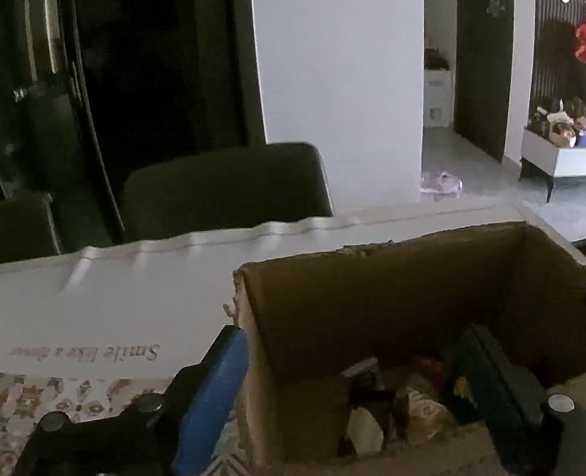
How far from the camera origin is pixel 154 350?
15.60 inches

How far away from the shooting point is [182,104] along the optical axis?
137.9 cm

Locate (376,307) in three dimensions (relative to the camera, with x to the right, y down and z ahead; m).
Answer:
(0.064, 0.055, 0.276)

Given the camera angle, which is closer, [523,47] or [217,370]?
[217,370]

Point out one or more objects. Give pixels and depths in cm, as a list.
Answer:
- snacks (394, 409): 26.6 cm
- bench (60, 301): 49.6 cm
- open cardboard box (407, 283): 26.6 cm

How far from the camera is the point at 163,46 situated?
1.250 m

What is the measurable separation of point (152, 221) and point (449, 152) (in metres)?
2.756

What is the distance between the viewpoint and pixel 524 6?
1.713 meters

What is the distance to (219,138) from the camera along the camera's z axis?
1.444m

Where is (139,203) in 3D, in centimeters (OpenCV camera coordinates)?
(-27.7, -5.9, 61.3)

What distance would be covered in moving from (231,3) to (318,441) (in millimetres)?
1301

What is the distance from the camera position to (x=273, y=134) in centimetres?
129.1

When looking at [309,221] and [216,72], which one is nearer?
[309,221]

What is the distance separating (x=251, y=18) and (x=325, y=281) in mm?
1119

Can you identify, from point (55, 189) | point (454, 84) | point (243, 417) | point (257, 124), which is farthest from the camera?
point (454, 84)

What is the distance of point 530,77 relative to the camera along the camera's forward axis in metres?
1.881

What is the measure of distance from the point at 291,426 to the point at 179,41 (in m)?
1.412

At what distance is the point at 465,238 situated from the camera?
25.2 cm
